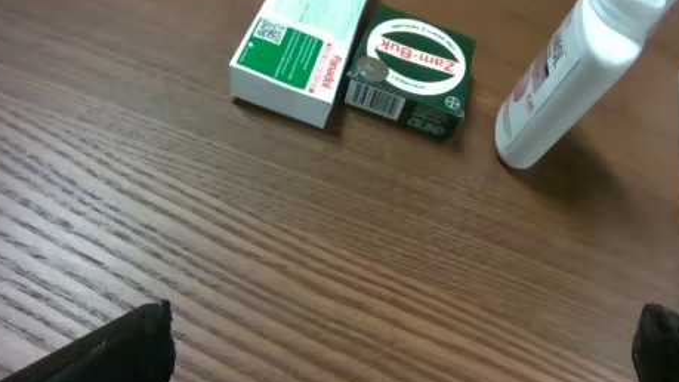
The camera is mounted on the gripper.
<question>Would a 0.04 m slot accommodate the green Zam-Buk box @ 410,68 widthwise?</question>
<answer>No</answer>
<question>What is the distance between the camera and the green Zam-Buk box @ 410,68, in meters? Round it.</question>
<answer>0.26 m</answer>
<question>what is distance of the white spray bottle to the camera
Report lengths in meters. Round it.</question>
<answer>0.20 m</answer>
